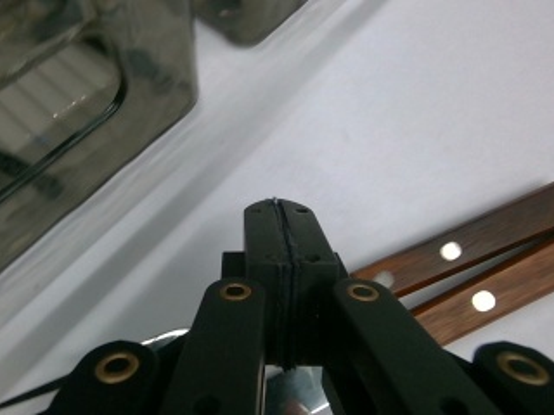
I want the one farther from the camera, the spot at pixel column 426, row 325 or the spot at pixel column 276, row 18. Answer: The spot at pixel column 276, row 18.
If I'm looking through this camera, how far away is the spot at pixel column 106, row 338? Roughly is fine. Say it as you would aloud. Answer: One hundred sixteen millimetres.
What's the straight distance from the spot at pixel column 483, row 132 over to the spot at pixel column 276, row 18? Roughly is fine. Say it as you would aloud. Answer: One hundred three millimetres.
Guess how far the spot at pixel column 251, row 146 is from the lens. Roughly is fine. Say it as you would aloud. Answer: One hundred fifty millimetres.
